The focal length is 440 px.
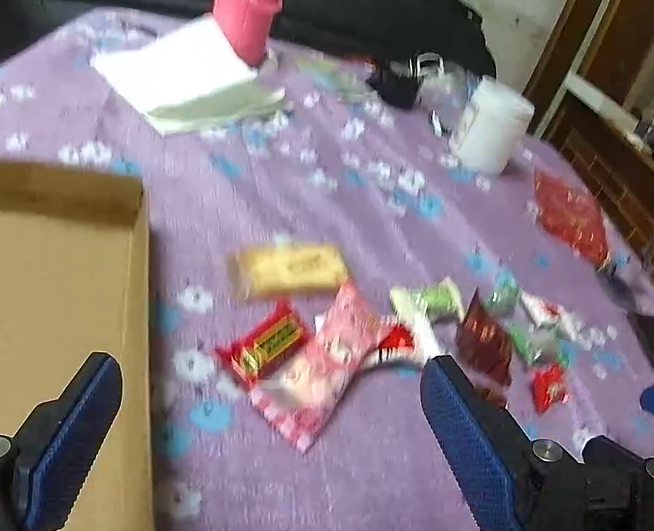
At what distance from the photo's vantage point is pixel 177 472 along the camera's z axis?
172 millimetres

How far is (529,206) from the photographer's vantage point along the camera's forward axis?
522 millimetres

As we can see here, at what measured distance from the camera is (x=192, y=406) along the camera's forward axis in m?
0.20

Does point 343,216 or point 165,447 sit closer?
point 165,447

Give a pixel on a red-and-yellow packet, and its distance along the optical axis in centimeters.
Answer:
(265, 343), 22.2 centimeters

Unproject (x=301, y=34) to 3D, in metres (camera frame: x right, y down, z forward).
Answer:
(-0.067, -0.778, 1.325)

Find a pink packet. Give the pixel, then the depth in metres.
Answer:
(327, 369), 0.217 metres

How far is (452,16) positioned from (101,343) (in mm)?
1687

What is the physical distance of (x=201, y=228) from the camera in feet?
0.94

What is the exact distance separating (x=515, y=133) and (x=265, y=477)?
19.39 inches

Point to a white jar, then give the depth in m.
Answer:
(493, 125), 0.498 m

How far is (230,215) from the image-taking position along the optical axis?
1.006 ft

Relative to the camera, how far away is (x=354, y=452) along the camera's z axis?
21.4 centimetres

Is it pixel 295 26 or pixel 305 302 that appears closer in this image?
pixel 305 302

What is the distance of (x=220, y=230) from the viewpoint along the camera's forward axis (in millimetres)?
293

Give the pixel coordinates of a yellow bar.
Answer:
[287, 269]

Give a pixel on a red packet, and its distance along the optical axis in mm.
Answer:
(570, 212), 527 mm

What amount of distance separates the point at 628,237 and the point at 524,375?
1.01m

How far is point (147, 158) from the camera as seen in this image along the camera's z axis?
1.045 feet

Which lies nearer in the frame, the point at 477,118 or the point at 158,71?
the point at 158,71

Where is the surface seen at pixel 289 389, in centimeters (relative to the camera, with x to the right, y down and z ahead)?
(-1.7, 6.1, 20.9)

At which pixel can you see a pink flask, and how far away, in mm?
[249, 1], 449 mm

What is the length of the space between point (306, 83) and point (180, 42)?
16.7 centimetres
